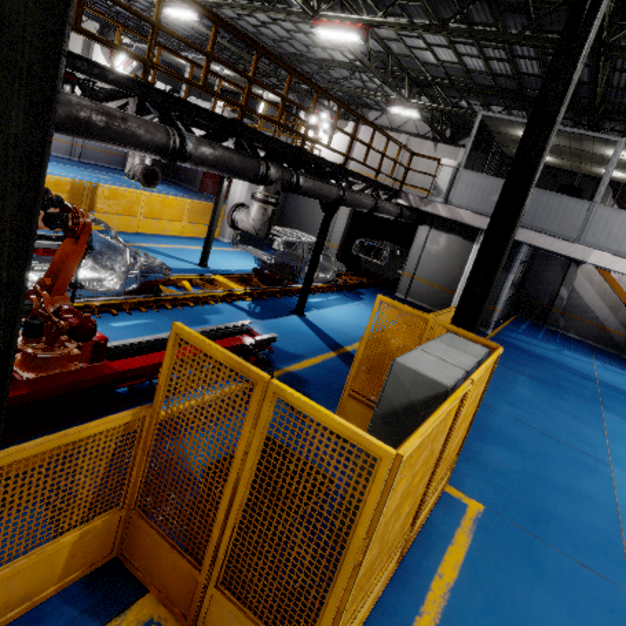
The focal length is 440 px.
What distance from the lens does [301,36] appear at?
58.9 feet

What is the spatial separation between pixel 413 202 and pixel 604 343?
48.9 ft

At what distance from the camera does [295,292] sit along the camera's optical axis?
559 inches

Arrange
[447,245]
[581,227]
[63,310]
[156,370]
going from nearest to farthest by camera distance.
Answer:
[63,310]
[156,370]
[581,227]
[447,245]

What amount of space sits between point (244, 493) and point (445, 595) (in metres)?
2.86

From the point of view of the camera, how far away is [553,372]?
14643 mm

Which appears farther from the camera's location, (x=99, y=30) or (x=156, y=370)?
(x=99, y=30)

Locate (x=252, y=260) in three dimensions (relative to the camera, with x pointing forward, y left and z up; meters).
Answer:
(17.22, 2.31, 2.10)

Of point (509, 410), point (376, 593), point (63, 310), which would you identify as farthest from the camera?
point (509, 410)

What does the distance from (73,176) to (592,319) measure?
28297 mm

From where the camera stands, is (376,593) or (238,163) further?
(238,163)

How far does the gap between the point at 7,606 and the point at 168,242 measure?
13651mm

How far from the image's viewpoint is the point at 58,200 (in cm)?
543

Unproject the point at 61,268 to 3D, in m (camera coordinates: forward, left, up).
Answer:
(5.68, 3.12, 0.58)

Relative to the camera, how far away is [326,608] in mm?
2991

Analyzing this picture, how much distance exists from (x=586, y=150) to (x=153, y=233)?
49.6ft

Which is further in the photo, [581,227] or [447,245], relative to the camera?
[447,245]

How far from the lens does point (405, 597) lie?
4.56 meters

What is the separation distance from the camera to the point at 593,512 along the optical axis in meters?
7.03

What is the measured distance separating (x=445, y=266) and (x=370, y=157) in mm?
12924

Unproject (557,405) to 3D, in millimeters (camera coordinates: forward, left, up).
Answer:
(11517, -6541, -2417)

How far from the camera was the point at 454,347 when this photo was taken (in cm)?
544

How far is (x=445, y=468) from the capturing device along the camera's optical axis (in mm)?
5653
